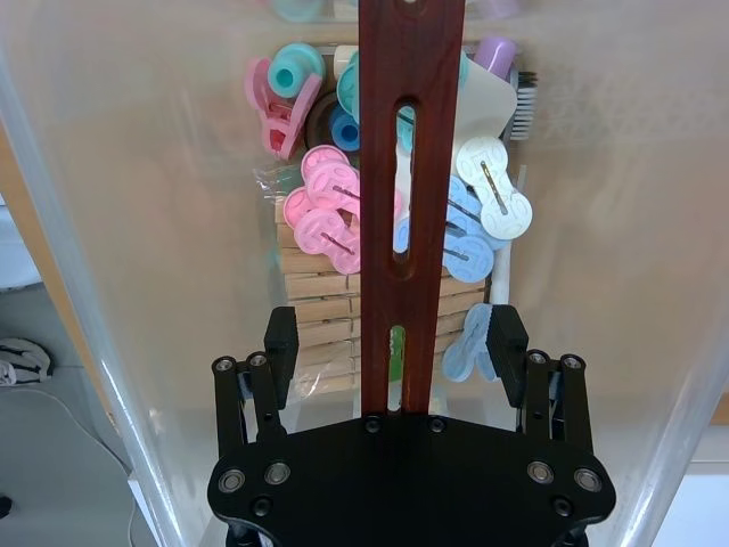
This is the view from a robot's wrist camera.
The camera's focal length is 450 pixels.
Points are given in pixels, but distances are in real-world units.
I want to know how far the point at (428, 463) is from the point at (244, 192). 7.7 in
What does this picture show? A black two-fingered gripper with a reddish-brown slotted bar above it is held over a translucent container holding pastel plastic clips, wooden slats, a brush and other small items.
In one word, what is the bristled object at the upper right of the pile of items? Brush
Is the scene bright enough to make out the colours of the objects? Yes, the lighting is bright enough to tell the colours apart easily.
